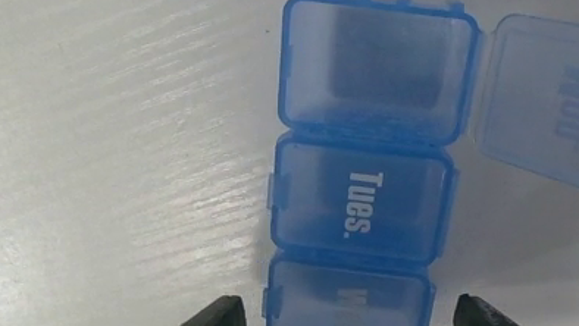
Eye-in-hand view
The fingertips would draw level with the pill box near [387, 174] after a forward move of 9 millimeters.
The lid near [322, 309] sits 12 millimeters from the gripper's fingertips.
